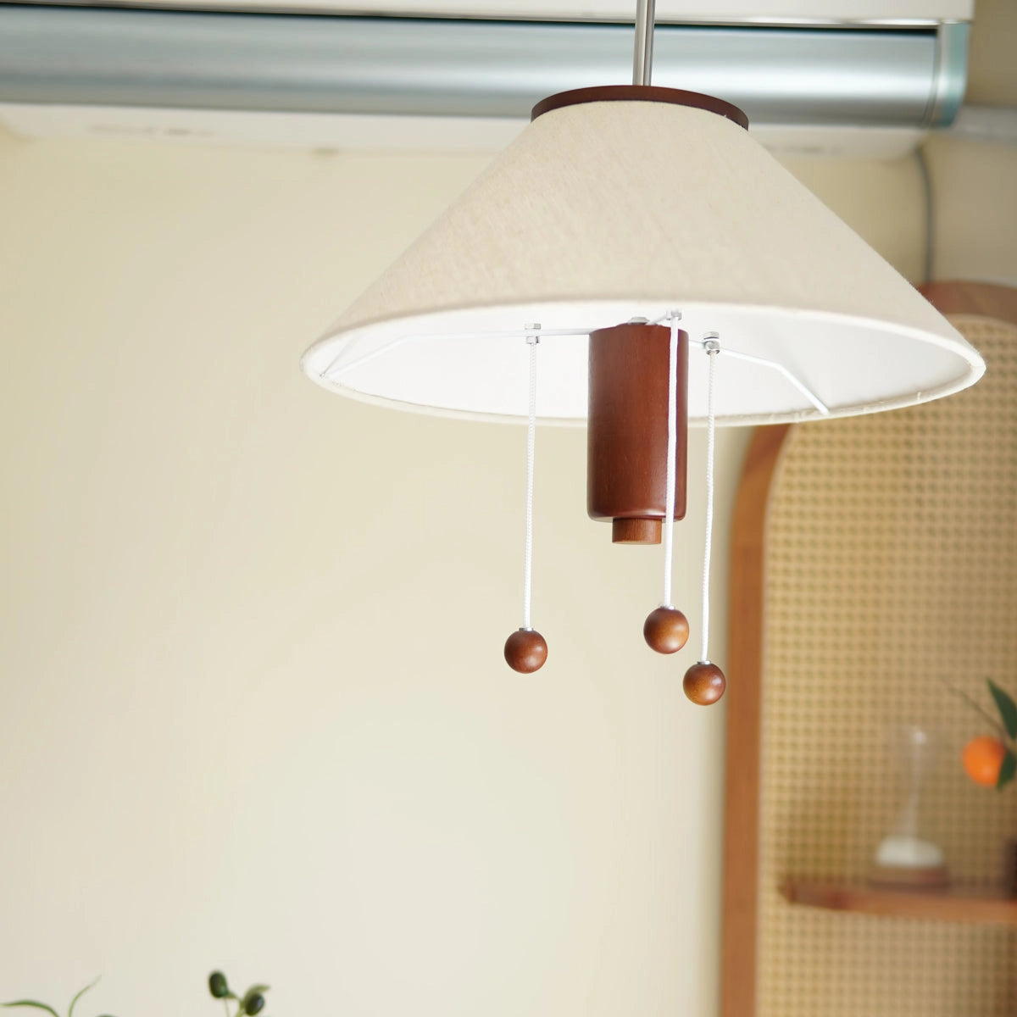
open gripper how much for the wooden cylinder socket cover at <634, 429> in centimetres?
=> 6.1 cm.
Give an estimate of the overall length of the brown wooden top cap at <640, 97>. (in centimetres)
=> 11.8 cm.
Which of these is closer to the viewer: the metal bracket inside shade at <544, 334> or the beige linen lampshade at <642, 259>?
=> The beige linen lampshade.
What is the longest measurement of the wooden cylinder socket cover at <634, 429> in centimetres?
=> 13.5 cm.
